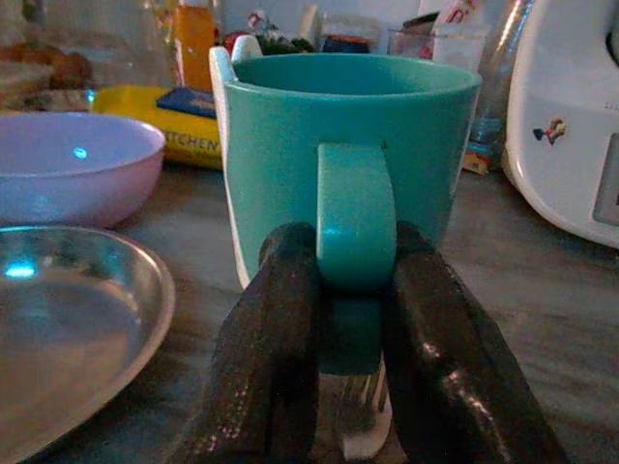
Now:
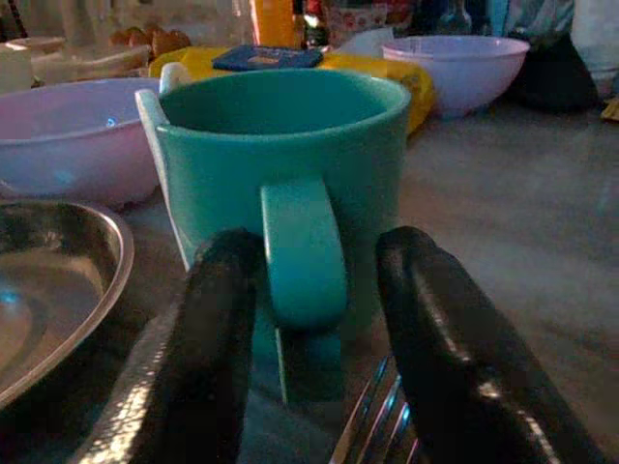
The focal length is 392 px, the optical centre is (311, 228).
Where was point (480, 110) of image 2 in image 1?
hidden
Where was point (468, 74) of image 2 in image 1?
hidden
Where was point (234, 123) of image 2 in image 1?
hidden
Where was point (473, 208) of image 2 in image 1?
hidden
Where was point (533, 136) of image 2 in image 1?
hidden
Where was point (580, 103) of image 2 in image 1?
hidden
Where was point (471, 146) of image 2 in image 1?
hidden
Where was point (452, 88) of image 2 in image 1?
hidden
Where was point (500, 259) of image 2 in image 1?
hidden
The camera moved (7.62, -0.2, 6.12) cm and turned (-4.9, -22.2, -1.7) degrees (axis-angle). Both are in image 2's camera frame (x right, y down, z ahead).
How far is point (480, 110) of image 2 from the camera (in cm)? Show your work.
Match in image 1: hidden, so can't triangulate
Depth: about 37.2 cm
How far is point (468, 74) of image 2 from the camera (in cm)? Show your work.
Match in image 1: hidden, so can't triangulate
Depth: about 33.5 cm
